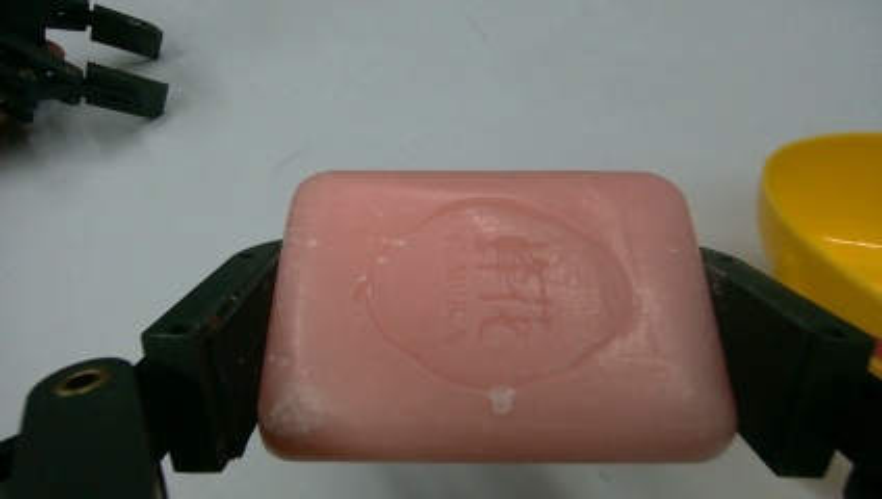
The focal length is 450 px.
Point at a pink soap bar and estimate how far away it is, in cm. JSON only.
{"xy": [494, 325], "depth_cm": 7.5}
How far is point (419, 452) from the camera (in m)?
0.070
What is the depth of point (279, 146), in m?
0.255
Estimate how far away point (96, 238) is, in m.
0.231
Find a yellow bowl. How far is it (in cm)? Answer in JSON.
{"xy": [822, 175], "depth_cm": 14.4}
